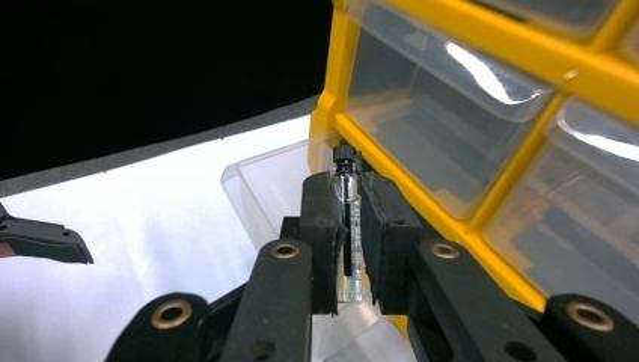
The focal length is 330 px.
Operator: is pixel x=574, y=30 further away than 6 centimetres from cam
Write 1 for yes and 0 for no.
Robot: 1
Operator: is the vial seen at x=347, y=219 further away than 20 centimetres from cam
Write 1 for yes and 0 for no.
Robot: 0
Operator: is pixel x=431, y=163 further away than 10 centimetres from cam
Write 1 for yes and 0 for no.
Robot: 1
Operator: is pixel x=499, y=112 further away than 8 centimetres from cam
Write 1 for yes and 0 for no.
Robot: 1
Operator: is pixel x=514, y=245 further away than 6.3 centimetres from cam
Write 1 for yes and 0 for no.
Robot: 1
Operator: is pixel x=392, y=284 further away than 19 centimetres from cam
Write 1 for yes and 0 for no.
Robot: 0
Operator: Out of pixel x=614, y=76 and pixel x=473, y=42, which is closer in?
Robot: Pixel x=614, y=76
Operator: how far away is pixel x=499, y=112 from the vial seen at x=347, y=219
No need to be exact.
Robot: 8 centimetres
